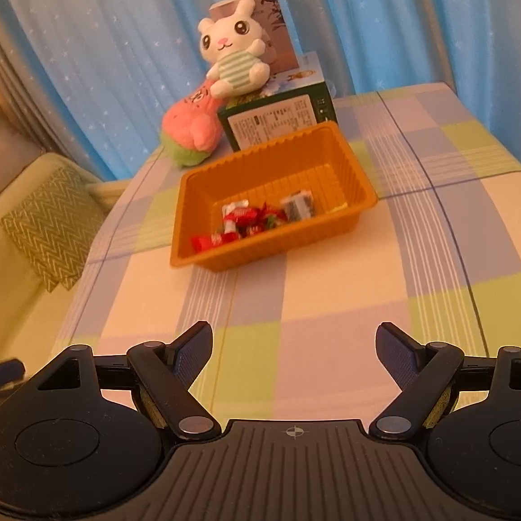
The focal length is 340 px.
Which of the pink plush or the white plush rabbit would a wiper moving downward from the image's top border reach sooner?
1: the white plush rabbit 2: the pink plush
1: the white plush rabbit
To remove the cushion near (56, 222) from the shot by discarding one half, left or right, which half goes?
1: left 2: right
1: left
